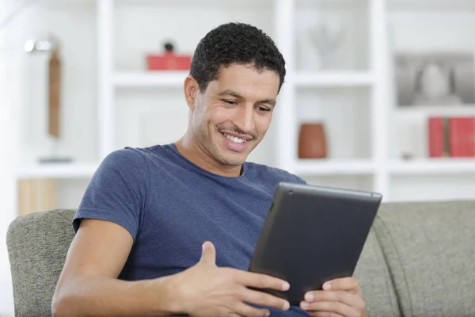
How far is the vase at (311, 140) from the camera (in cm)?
665.4
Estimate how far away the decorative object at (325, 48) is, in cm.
683.4
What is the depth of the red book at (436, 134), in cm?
689.0
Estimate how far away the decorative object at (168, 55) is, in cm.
660.1
